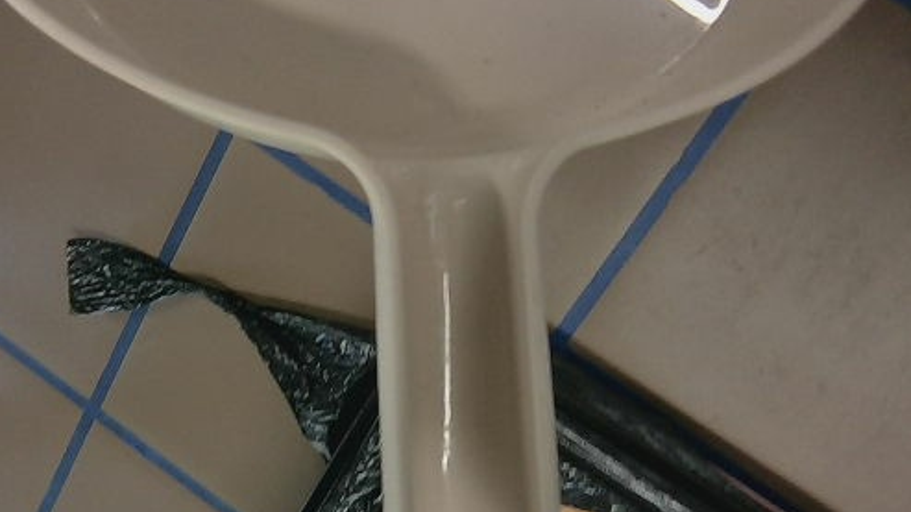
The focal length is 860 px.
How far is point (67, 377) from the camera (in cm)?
60.9
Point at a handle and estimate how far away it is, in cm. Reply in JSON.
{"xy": [470, 474], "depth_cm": 14.7}
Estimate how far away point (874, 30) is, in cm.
41.3
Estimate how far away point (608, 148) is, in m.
0.463
